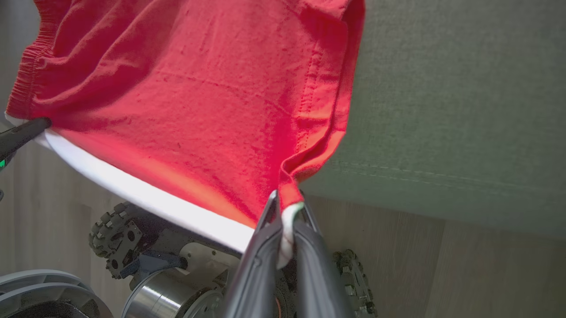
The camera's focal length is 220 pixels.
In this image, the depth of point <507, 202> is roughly 11cm.
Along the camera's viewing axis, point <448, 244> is 38cm out.
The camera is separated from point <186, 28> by 15cm.
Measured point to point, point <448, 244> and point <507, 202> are 35cm apart.
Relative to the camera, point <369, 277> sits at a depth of 44cm.
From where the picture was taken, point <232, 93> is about 14cm away.
